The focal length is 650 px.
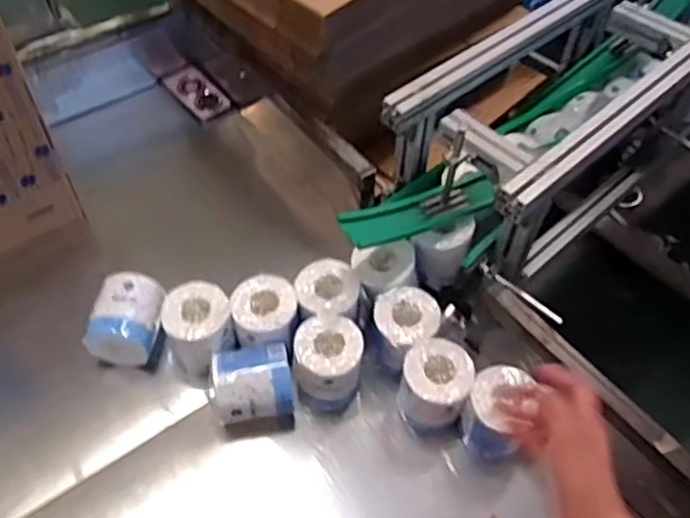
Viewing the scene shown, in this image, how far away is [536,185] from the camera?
0.878 meters

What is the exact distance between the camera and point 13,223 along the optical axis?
43.74 inches

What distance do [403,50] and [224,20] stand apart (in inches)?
14.45

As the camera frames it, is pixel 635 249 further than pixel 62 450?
Yes

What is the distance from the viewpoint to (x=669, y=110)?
125.6 cm

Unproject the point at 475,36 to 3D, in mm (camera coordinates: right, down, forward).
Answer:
(291, -497, 1461)

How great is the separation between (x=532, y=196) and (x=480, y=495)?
418 mm

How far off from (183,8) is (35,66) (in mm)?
323

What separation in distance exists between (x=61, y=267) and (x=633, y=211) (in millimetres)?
2050

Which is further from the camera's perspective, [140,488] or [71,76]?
[71,76]

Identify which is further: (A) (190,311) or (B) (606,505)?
(A) (190,311)

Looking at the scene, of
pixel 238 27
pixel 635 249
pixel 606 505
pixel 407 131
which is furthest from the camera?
pixel 635 249

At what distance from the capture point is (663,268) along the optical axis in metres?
2.317

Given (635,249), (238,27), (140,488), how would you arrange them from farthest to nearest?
(635,249) > (238,27) > (140,488)

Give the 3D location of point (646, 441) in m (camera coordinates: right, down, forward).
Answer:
(0.381, 0.231, 0.827)

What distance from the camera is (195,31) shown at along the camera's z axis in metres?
1.410

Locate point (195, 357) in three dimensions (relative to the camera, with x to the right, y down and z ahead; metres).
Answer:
(-0.228, 0.150, 0.996)

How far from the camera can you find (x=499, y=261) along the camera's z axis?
3.381 ft

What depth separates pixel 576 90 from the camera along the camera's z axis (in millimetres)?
1225

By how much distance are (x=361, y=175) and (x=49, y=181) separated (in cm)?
52.9

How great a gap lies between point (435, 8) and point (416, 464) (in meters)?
0.867

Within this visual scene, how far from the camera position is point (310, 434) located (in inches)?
38.53

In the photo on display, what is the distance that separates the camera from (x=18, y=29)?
7.960 ft
